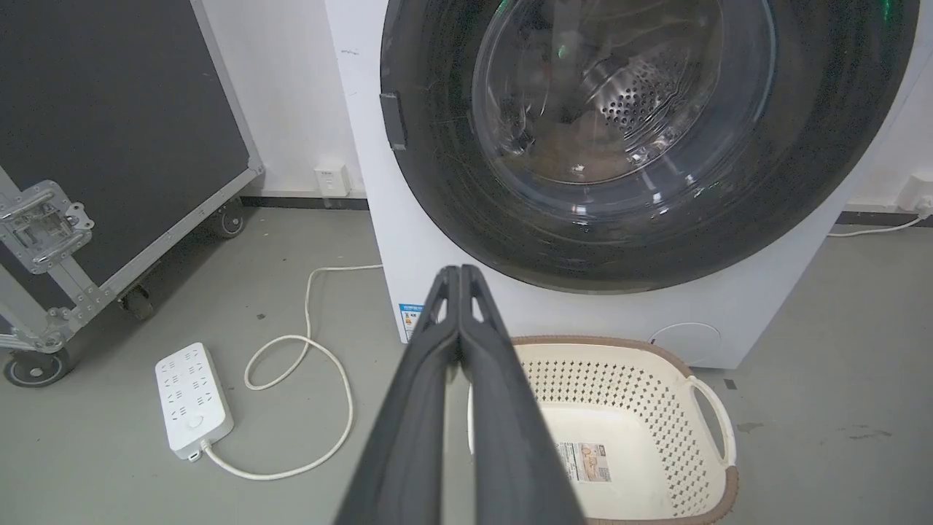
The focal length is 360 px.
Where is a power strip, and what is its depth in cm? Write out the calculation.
Pixel: (195, 413)
Endpoints: (163, 412), (222, 392)
Size in pixels = sqrt((222 - 163)**2 + (412 - 392)**2) = 62 px
Physical size ~ 10.9 cm
Distance = focal length * physical size / size in pixels = 360 * 10.9 / 62 = 63.3 cm
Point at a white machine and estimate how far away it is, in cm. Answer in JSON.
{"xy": [617, 148], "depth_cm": 44.9}
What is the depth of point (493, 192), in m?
0.458
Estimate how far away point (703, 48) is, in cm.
36.2
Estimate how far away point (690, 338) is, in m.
0.579
